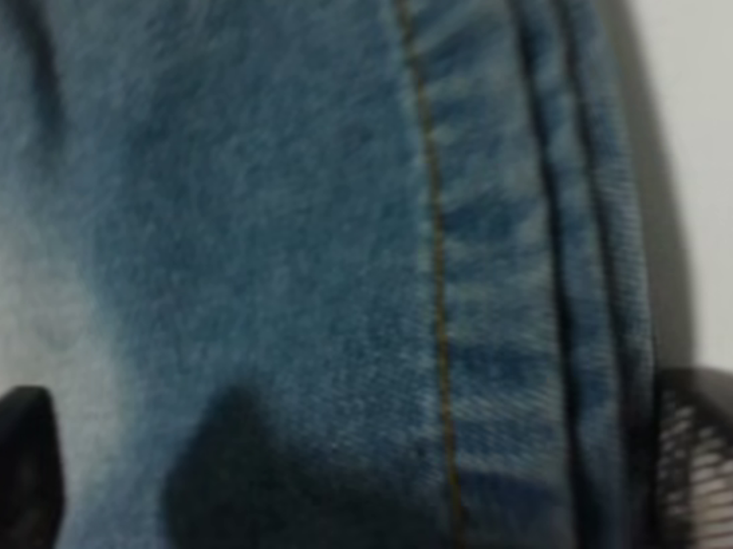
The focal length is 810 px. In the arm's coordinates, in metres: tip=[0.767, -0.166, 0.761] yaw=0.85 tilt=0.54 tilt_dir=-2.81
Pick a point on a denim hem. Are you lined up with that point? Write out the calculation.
Denim hem: at (507, 214)
Going straight down, the gripper lands at: (352, 430)
Gap right in the image ≈ 0.021 m
Gap up in the image ≈ 0.033 m
Image right, in the arm's axes = (cos(yaw), sin(yaw)) = (cos(0.85), sin(0.85)) = (0.660, 0.751)
Image up, in the arm's axes = (-sin(yaw), cos(yaw)) = (-0.751, 0.660)
Move = gap right · image right + gap up · image up = 0.021 · (0.660, 0.751) + 0.033 · (-0.751, 0.660) = (-0.011, 0.038) m
Target = tip + move = (0.767, -0.166) + (-0.011, 0.038) = (0.756, -0.128) m
Length of the move = √((-0.011)² + 0.038²) = 0.040 m
Lined up (within 0.02 m)? 0.040 ≥ 0.02, so no
